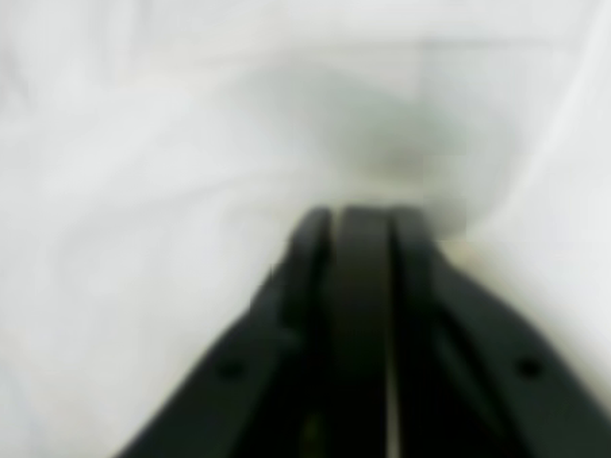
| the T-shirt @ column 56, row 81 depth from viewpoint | 7.8 in. |
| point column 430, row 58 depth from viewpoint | 5.8 in. |
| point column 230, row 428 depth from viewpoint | 2.9 in. |
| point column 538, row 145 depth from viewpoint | 5.4 in. |
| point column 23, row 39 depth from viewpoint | 8.0 in. |
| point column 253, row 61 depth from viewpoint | 6.5 in. |
